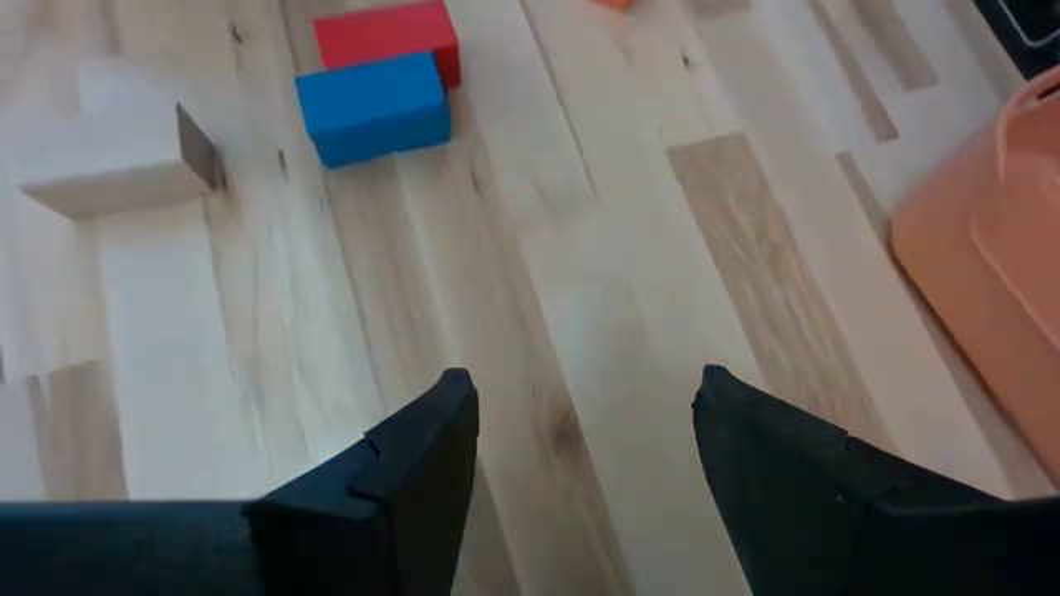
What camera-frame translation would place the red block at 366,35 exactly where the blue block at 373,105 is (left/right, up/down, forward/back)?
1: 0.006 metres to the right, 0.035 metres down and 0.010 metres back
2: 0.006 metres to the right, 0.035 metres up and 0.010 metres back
1: 0.006 metres to the right, 0.035 metres down and 0.010 metres back
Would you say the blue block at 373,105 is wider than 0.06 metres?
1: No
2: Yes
1: No
